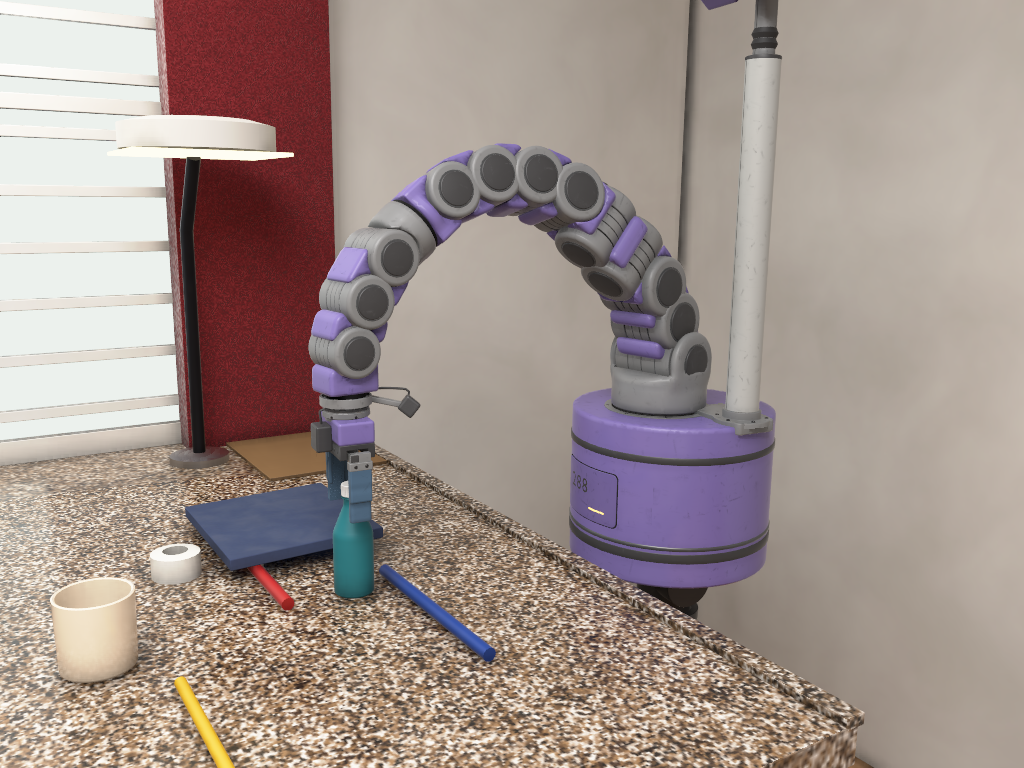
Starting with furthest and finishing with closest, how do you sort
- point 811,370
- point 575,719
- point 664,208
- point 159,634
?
point 664,208, point 811,370, point 159,634, point 575,719

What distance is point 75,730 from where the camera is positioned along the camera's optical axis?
0.950m

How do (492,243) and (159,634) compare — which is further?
(492,243)

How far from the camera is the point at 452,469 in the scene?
249.4 centimetres

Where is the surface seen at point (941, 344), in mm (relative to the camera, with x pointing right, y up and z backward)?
(996, 92, -2116)

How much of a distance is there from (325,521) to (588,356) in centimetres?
136.0

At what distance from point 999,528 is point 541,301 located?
1.260 meters

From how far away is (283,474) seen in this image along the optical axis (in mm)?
1811

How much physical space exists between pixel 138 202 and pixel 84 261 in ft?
0.548

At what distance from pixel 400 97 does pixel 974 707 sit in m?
1.989

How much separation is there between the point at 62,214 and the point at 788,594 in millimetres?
2072

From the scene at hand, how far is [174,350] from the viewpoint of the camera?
201.8 centimetres

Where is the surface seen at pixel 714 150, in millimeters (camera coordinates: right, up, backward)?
(589, 680, -2658)

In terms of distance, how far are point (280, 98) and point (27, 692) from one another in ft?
4.449

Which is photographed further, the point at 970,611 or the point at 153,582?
the point at 970,611

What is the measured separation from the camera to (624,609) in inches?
49.09

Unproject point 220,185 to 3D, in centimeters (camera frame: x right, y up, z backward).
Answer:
(-61.9, 42.2, -193.9)

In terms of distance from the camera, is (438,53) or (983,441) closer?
(983,441)

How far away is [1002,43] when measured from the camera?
193.3cm

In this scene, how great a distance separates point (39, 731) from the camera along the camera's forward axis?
37.29 inches

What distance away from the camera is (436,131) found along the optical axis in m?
2.295

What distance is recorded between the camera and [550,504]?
2699 mm

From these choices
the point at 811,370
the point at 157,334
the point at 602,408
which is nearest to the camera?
the point at 602,408
